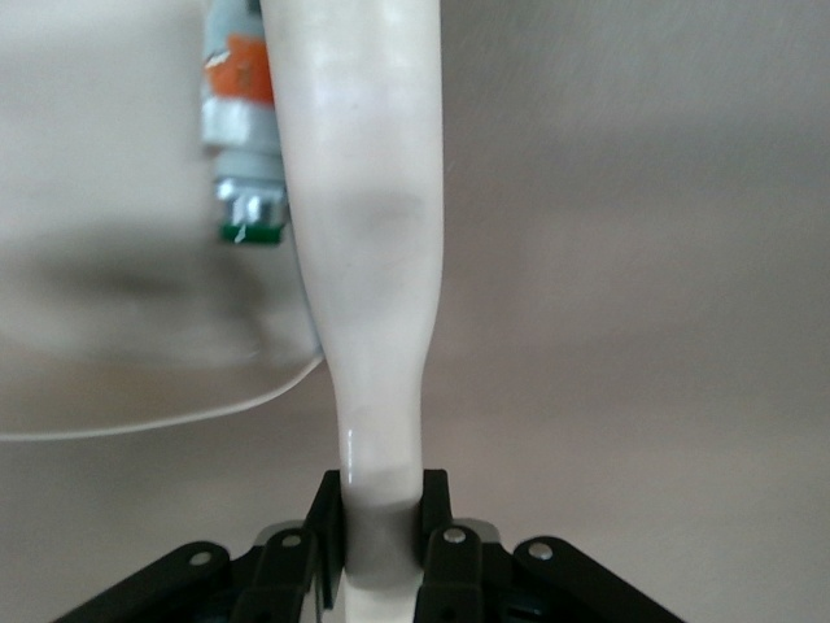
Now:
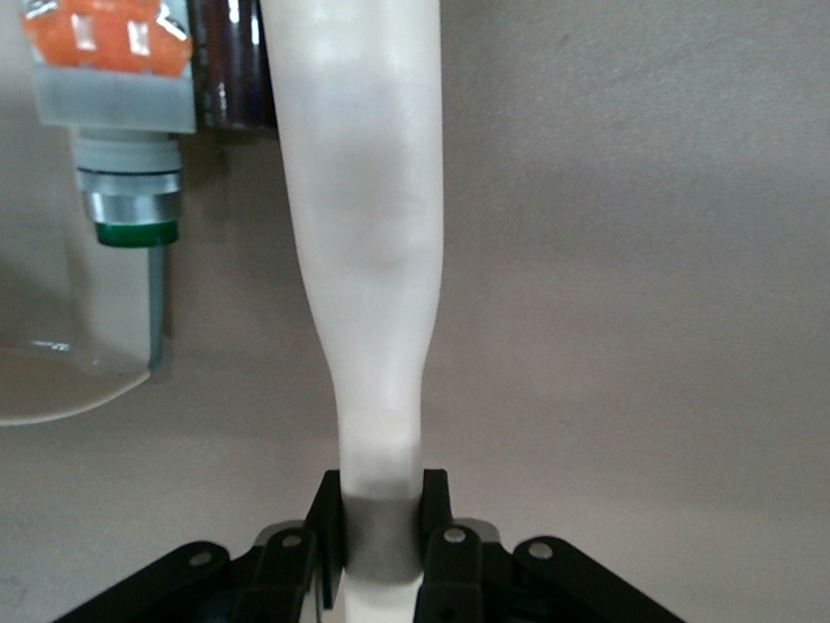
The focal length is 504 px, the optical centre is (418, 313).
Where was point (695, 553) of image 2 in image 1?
out of view
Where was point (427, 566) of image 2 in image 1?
on the gripper
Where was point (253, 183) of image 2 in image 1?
hidden
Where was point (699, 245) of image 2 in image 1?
[786, 123]
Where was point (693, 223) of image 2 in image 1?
[773, 105]
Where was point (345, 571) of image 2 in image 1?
on the gripper
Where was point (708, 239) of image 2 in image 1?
[793, 114]
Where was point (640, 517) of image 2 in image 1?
[805, 402]
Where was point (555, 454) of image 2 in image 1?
[703, 358]
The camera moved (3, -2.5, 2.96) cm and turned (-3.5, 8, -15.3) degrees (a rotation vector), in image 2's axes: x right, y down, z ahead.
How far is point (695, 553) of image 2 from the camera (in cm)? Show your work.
Match in image 1: out of view, so can't triangulate
Depth by eye ≈ 24.0 cm
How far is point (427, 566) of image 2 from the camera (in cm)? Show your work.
Match in image 1: it moves with the camera, so can't triangulate
Depth by eye ≈ 10.4 cm
